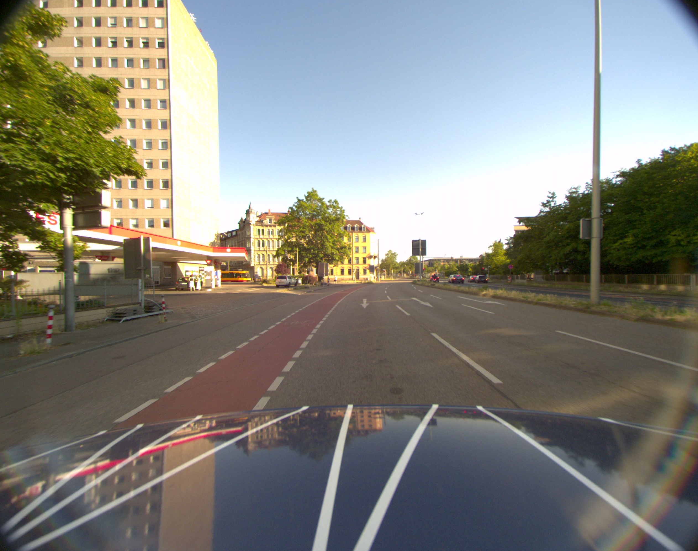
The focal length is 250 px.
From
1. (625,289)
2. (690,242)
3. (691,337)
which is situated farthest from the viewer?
(625,289)

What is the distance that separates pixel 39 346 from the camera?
555 cm

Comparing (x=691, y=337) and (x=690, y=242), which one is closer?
(x=691, y=337)

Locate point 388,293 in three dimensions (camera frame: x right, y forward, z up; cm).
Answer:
(340, 2162, -159)

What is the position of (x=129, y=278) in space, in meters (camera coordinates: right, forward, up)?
(-8.52, 9.78, -0.14)

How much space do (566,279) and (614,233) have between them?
17.3 meters

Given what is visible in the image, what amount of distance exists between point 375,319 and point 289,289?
18820 mm

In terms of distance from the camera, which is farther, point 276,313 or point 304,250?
point 304,250

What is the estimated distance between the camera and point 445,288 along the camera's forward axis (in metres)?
23.9

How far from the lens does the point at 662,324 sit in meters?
6.67

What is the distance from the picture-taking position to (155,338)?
7.33 m

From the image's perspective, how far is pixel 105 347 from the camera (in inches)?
248

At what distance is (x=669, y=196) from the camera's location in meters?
19.2

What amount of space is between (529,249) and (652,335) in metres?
30.7

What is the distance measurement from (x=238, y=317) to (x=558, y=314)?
500 inches

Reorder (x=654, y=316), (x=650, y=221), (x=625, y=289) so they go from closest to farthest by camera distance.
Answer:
(x=654, y=316)
(x=650, y=221)
(x=625, y=289)

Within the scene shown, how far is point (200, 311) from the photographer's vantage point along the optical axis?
12029 mm

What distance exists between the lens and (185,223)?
123 feet

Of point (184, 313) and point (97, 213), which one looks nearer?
point (97, 213)

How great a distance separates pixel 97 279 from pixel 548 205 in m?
44.0

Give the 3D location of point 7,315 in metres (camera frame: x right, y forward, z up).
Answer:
(-10.23, 7.57, -1.19)

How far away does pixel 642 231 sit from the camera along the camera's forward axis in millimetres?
19162

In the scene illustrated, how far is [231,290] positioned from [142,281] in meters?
17.5
